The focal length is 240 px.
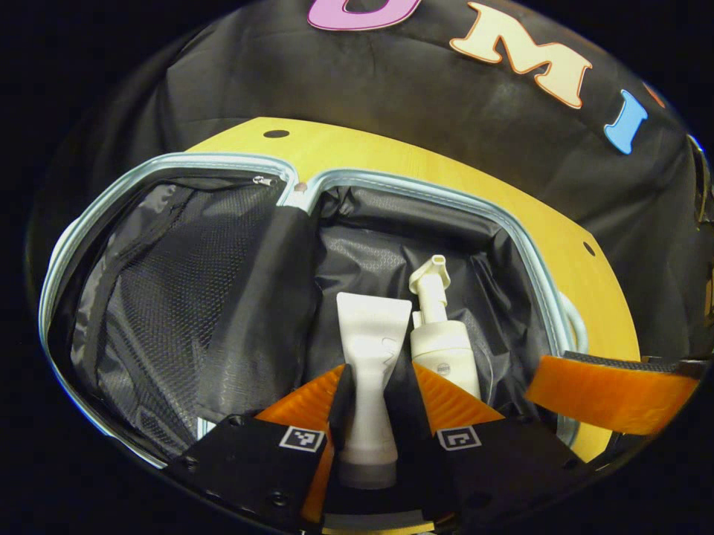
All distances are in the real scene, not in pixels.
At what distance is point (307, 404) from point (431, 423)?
56 millimetres

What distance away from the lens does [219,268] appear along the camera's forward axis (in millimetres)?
165

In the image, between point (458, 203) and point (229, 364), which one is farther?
point (458, 203)

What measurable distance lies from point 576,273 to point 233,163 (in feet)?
1.962

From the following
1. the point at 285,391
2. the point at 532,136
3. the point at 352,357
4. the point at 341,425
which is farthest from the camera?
the point at 532,136

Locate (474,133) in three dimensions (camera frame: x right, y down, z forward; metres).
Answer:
(0.278, -0.377, 0.442)

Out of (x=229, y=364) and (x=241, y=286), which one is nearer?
(x=229, y=364)

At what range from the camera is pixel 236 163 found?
0.659 ft

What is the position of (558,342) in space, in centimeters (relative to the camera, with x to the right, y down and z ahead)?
(16.1, 6.9, 13.1)

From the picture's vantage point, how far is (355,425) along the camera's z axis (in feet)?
0.345

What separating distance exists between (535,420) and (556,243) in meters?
0.507

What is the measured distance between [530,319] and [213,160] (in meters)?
0.362

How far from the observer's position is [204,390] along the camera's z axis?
0.284 ft

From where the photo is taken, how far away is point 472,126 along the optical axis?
16.88 inches

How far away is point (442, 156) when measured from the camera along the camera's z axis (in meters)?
0.511

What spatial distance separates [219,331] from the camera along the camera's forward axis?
10.9cm

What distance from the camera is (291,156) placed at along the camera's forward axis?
14.26 inches

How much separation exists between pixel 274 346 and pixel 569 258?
55.3 cm

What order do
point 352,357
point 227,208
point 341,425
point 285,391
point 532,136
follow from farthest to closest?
point 532,136, point 227,208, point 352,357, point 285,391, point 341,425

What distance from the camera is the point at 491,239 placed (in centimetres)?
23.8

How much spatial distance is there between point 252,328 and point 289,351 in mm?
32

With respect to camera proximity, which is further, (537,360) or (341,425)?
(537,360)

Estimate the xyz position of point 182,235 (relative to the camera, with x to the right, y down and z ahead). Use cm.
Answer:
(-16.5, -3.4, 17.9)
